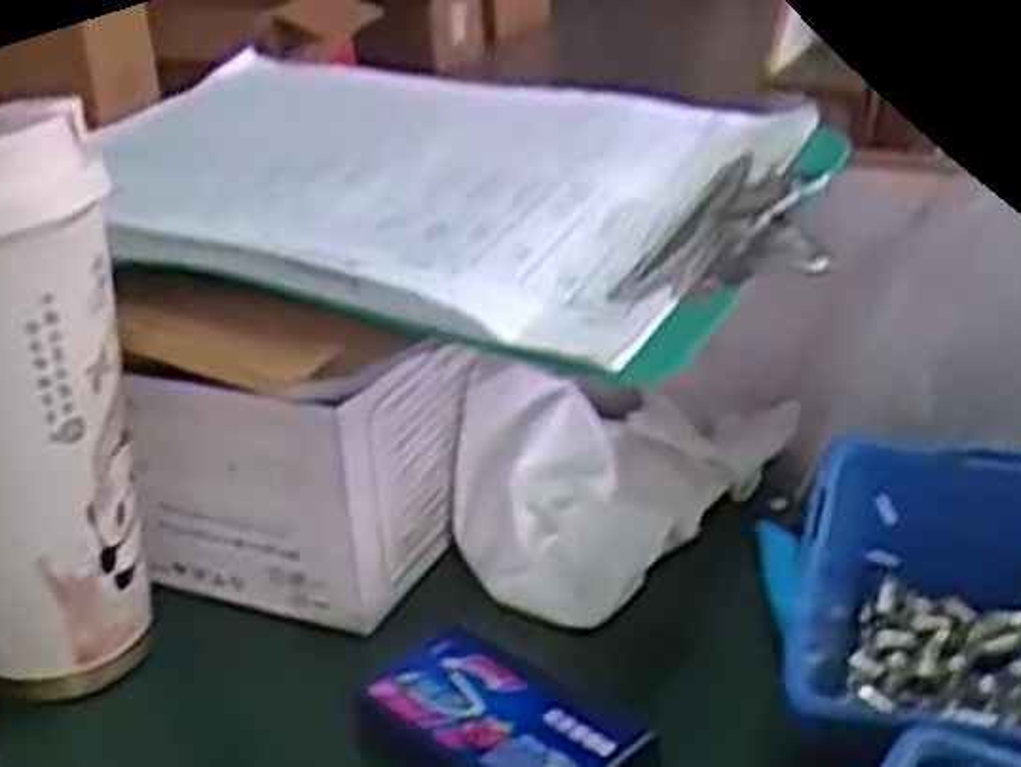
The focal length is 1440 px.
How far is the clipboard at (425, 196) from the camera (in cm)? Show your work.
Edge pixels: (111, 186), (830, 253)
Actual span ≈ 27.8 cm
Apparent span = √((830 − 111)² + (253 − 186)²) = 722 px
Depth = focal length × actual span / apparent span = 1440 × 27.8 / 722 = 55.4 cm
